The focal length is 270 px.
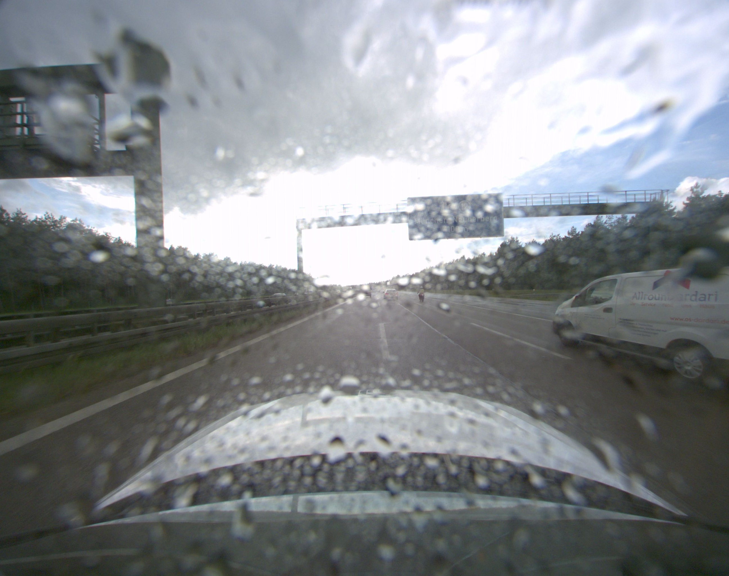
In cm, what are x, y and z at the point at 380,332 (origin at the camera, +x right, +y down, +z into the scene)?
(39, 164, 992)

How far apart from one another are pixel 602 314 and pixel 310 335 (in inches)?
305

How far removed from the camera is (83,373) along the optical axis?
4371mm

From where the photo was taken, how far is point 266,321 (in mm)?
11622

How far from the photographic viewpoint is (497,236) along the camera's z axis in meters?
22.3

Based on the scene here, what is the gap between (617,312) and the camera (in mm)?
5524

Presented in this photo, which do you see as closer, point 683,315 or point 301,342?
point 683,315

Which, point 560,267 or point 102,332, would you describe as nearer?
point 102,332

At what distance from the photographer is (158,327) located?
680 cm

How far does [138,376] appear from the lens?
5025mm

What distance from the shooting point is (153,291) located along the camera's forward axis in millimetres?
7922

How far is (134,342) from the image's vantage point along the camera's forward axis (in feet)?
18.3

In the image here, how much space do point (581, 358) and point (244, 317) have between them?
10418mm

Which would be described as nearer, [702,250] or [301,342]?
[301,342]

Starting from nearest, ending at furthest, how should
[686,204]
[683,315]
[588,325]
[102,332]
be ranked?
[683,315] < [588,325] < [102,332] < [686,204]

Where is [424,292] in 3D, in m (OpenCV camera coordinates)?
(6.03, 0.61, 30.05)

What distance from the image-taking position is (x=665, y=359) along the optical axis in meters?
4.49

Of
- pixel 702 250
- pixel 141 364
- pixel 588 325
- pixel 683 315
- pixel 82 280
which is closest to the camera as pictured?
pixel 683 315

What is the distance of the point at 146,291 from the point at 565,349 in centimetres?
1133

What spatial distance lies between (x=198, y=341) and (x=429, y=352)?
5961mm

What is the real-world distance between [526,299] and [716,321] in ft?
106

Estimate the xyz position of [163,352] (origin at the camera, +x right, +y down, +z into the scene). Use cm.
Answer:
(-454, 143, 601)

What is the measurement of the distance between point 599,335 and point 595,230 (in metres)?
44.2
